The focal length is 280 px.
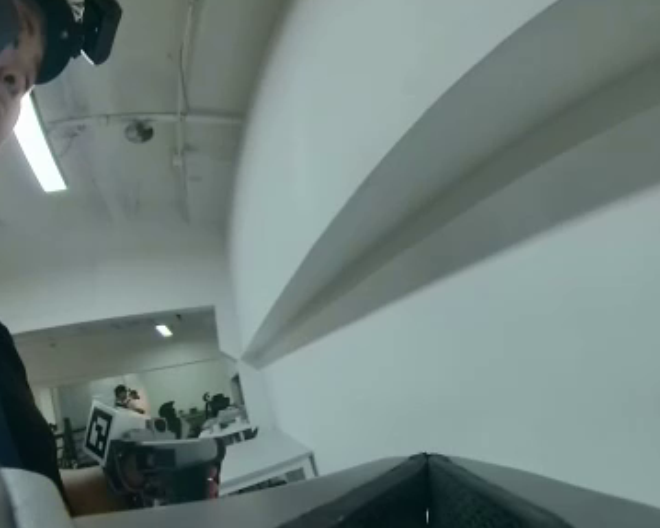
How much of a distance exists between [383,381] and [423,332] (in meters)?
0.26

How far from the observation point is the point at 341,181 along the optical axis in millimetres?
574

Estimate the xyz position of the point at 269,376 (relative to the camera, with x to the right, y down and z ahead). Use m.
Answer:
(-0.608, 1.015, 2.554)

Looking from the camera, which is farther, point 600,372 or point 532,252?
point 532,252

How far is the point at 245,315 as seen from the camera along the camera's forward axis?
218.4cm

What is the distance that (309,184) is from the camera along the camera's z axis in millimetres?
744

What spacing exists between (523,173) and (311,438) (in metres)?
1.72

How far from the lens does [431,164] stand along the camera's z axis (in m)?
0.46

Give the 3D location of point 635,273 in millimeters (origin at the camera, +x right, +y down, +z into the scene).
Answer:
(372, -11, 212)

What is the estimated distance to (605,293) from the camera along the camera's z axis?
0.810 feet

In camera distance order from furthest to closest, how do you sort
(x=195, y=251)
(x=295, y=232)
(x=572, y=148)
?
(x=195, y=251) > (x=295, y=232) > (x=572, y=148)

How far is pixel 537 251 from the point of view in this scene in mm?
353

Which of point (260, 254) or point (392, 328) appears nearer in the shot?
point (392, 328)

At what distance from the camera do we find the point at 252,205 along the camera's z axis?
1.60 meters

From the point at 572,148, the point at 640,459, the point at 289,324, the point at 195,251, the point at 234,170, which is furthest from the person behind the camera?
the point at 195,251

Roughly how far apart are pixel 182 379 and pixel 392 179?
8973mm

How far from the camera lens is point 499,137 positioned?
0.39m

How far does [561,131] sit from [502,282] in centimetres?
26.9

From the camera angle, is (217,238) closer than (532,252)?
No

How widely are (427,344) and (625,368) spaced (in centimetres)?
42.0

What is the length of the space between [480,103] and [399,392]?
2.242 ft

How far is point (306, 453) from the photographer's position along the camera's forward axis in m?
1.51

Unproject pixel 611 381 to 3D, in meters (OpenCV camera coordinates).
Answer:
(0.368, 0.146, 0.219)
